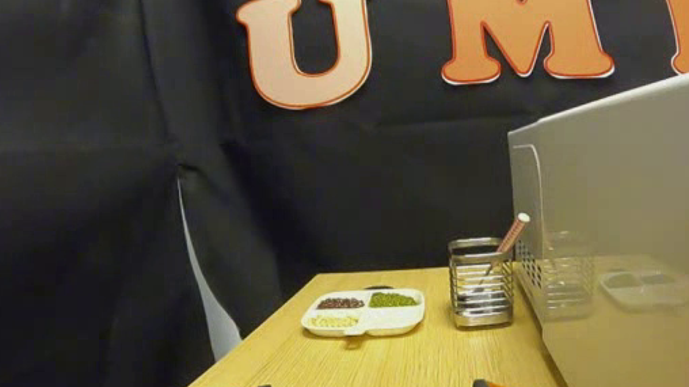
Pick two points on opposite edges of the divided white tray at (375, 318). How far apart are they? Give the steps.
True size ≈ 15.9 cm
Edge pixels: (304, 314), (423, 310)
Size in the image = √((423 − 304)² + (314 − 310)²) = 119 px
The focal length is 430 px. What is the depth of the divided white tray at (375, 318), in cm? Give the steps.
Distance = focal length × true size ÷ size in the image = 430 × 15.9 ÷ 119 = 57.5 cm
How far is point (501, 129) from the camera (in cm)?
83.0
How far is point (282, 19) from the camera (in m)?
0.869
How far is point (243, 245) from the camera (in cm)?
103.1
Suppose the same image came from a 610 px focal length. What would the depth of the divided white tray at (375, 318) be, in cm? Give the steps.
Distance = focal length × true size ÷ size in the image = 610 × 15.9 ÷ 119 = 81.5 cm
